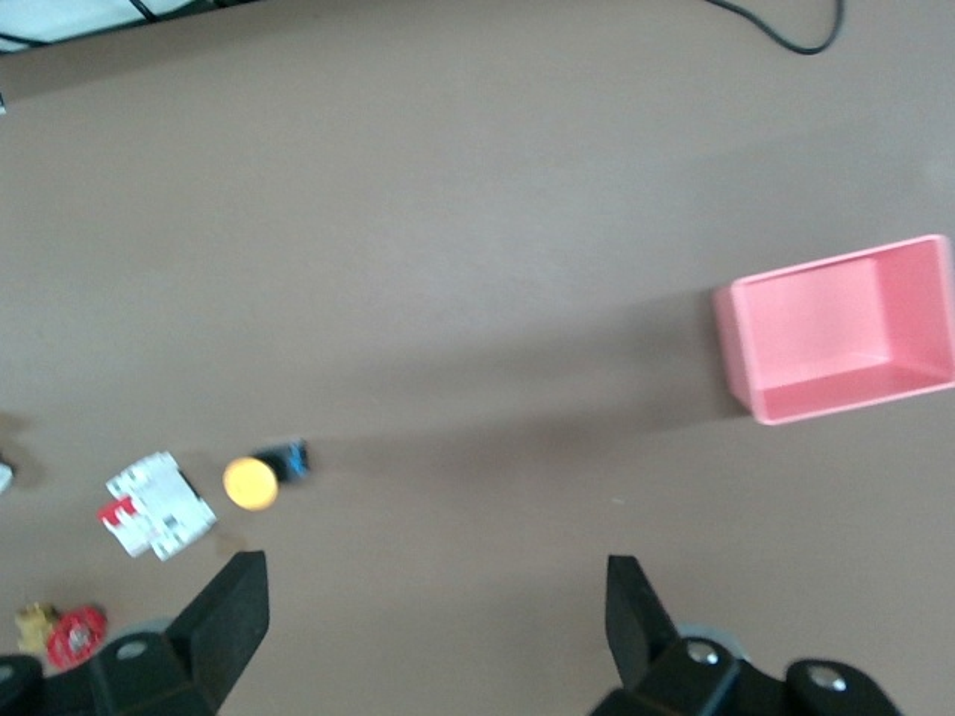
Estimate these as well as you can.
### I need to point straight at the pink bin at 846,331. How much left/right, how much up/down? Answer in a sentence.
To aim the arm at the pink bin at 846,331, jog it 31.6 centimetres right and 4.7 centimetres up.

### How far should the end effector advance along its axis to be level with the yellow button at 249,481? Answer in a sentence.
The fingertips would draw even with the yellow button at 249,481 after a forward move of 27.3 centimetres.

### Which side of the fingers is the yellow button at 249,481 on, and how far over? Answer in a sentence.
Compared with the fingertips, the yellow button at 249,481 sits off to the side by 16.4 centimetres left.

